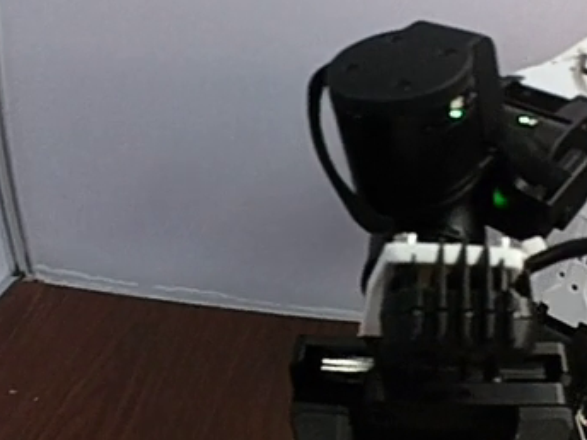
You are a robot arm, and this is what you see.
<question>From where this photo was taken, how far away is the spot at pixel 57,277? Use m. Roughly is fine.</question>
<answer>Its depth is about 0.85 m.</answer>
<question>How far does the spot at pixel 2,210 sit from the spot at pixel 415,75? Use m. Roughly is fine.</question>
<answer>Somewhere around 0.80 m.</answer>
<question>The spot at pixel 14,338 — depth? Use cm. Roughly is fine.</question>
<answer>Its depth is about 70 cm.</answer>
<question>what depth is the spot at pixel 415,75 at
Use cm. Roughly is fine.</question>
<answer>I'd say 20 cm.</answer>
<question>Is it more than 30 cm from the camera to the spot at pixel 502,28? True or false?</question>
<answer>true</answer>
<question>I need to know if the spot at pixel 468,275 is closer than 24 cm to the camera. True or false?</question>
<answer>true</answer>
